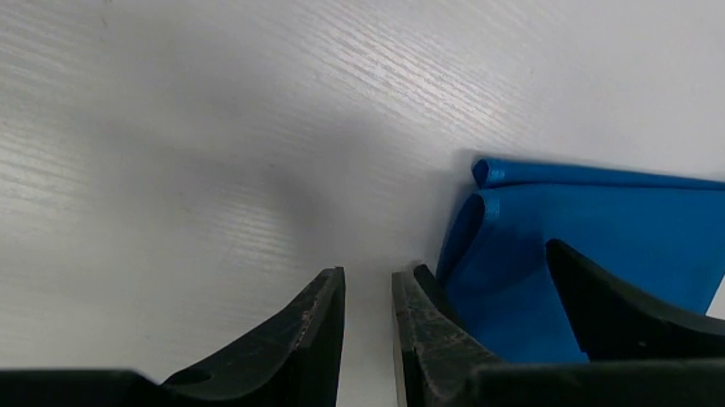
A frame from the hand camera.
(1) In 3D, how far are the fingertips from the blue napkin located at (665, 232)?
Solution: 25.1 cm
